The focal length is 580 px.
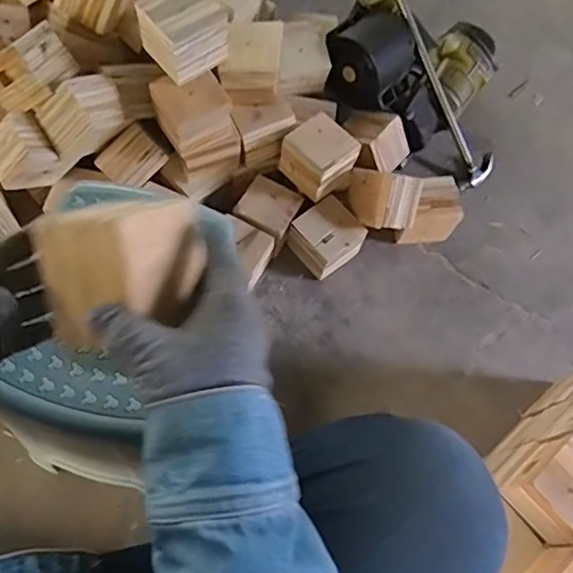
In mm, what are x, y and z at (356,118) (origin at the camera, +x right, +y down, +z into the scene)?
(124, -303, 1087)

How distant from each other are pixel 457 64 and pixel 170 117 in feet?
1.915

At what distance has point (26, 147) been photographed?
2.835 ft

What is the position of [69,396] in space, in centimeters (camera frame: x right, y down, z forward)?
(-22.7, 11.5, 58.6)

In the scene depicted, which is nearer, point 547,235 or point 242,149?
point 242,149

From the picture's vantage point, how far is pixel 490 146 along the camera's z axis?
1183 millimetres

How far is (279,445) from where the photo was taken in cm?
36.3

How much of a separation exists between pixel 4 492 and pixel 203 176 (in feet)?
1.945

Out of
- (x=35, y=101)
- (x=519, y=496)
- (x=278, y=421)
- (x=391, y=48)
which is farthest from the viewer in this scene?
(x=391, y=48)

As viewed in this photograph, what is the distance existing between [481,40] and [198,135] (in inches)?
25.51

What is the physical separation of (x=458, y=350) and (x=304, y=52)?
1.914 feet

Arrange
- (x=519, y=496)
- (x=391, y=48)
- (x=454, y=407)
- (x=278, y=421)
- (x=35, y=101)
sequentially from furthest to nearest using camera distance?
(x=391, y=48)
(x=454, y=407)
(x=35, y=101)
(x=519, y=496)
(x=278, y=421)

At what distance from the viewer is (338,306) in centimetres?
100.1

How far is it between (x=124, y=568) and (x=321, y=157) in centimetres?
69.2

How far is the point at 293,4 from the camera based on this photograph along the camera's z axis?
1437mm

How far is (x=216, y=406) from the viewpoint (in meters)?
0.338

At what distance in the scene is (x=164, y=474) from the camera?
1.123 feet

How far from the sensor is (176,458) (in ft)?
1.111

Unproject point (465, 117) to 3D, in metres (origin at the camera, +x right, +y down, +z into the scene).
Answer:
(0.362, -0.342, 1.241)

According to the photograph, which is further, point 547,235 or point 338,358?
point 547,235

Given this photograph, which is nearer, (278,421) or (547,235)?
(278,421)

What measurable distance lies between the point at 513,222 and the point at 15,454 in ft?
3.132

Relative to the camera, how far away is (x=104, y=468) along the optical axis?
658 millimetres
